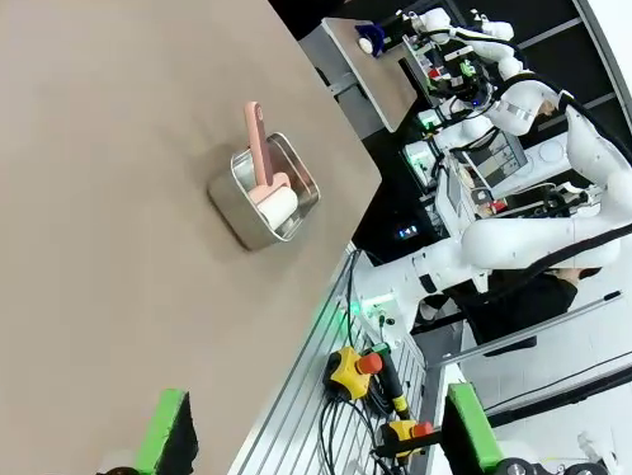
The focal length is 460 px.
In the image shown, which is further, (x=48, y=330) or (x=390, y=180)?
(x=390, y=180)

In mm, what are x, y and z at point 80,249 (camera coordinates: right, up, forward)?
(-214, -8, 382)

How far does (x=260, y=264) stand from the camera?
0.60 m

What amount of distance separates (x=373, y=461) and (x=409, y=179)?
146.5 cm

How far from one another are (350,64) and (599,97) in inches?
109.79

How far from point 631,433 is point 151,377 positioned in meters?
2.24

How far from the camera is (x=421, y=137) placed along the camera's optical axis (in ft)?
7.57

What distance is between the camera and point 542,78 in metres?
0.98

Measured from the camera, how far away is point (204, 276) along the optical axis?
50.3cm

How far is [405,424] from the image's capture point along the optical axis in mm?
933

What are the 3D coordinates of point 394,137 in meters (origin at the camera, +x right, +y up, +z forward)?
(0.359, 0.462, 2.079)

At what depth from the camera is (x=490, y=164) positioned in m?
2.83

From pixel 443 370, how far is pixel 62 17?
1256mm

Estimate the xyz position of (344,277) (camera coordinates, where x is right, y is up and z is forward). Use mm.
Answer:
(68, -94, 1084)

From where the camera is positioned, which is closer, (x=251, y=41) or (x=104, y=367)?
(x=104, y=367)

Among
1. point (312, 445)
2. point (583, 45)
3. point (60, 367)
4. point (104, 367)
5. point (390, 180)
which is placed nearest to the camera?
point (60, 367)

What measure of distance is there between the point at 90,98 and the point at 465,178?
103.83 inches

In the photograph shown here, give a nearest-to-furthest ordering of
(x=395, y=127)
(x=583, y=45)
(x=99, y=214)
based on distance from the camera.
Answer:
(x=99, y=214), (x=395, y=127), (x=583, y=45)

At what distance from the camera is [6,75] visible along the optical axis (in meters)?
0.37

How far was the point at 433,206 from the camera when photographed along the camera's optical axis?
2.10 metres

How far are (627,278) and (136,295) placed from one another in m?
3.26

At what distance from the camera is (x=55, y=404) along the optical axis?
30.1cm

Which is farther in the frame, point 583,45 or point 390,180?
point 583,45
